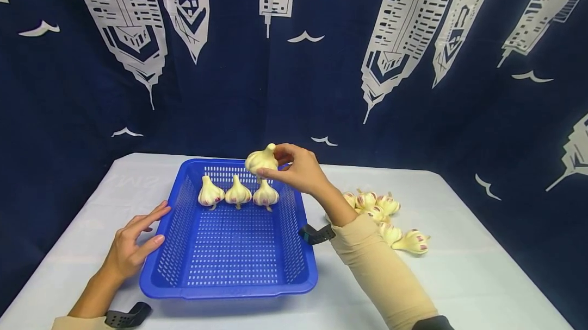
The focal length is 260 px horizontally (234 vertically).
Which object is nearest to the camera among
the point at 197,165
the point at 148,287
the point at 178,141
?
the point at 148,287

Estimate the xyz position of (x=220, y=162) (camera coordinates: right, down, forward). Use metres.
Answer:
(-0.178, -0.007, 0.623)

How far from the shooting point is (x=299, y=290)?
1.275 ft

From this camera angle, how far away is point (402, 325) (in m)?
0.330

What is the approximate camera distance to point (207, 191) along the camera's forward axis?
58.5 cm

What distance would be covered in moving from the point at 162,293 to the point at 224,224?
236mm

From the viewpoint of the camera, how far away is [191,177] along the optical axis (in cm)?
58.7

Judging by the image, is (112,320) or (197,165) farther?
(197,165)

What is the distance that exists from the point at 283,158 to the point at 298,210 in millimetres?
127

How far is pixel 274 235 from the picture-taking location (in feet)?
1.903

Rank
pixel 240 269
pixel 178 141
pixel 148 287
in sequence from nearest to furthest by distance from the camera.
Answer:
pixel 148 287
pixel 240 269
pixel 178 141

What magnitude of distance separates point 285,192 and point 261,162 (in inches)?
7.96

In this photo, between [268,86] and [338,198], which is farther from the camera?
[268,86]

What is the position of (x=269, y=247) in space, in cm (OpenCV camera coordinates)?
(-5.3, 19.8, 55.3)

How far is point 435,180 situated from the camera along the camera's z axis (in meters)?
0.846

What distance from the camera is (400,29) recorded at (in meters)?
0.588

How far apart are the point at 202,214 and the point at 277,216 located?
0.176m

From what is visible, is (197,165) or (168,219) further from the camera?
(197,165)

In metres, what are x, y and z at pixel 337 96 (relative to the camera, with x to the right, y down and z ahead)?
(0.115, -0.202, 0.702)

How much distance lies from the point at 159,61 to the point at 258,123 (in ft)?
0.931

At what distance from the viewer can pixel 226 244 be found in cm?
53.7

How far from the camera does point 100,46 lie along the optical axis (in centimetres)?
52.3

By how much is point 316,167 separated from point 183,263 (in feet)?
1.062
